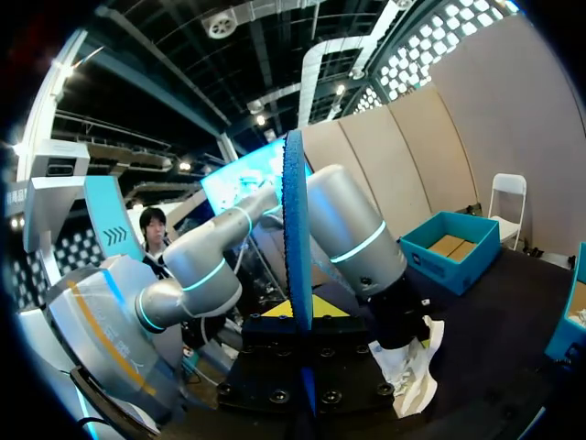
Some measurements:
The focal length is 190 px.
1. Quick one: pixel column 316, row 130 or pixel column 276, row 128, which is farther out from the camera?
Pixel column 276, row 128
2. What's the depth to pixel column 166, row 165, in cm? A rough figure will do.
Around 442 centimeters
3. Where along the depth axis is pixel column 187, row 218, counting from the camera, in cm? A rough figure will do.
Around 221 centimeters
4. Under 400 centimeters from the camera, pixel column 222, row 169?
Yes
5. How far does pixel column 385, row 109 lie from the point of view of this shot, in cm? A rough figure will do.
Around 212 centimeters
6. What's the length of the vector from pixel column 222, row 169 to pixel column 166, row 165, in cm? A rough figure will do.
Around 446 centimeters
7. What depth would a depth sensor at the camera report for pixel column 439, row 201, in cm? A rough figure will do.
Around 230 centimeters
